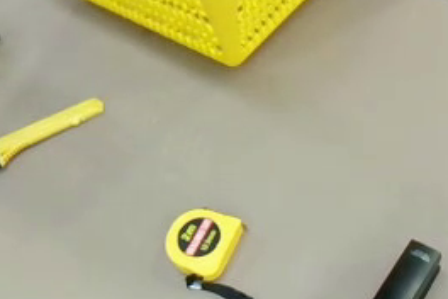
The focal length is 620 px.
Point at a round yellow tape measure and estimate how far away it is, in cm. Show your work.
Pixel: (204, 236)
Edge pixels: (201, 210), (211, 291)
Size in pixels = sqrt((211 - 201)^2 + (291 - 210)^2) = 82 px
Physical size: about 7.2 cm
Depth = focal length * physical size / size in pixels = 620 * 7.2 / 82 = 54.4 cm
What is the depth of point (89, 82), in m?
0.686
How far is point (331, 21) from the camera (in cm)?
66.0
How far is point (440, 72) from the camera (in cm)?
59.7
